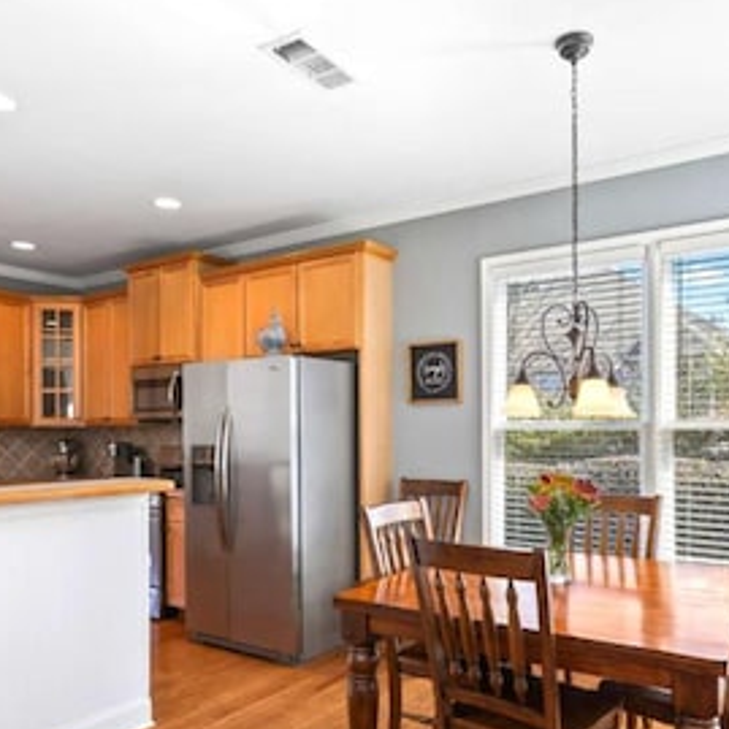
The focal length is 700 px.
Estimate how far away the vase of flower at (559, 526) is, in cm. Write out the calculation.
Endpoints: (589, 480), (553, 581)
Real size: about 37.2 cm
Size in the image = sqrt((589 - 553)^2 + (581 - 480)^2) = 107 px
Depth = focal length * real size / size in the image = 700 * 37.2 / 107 = 243.4 cm
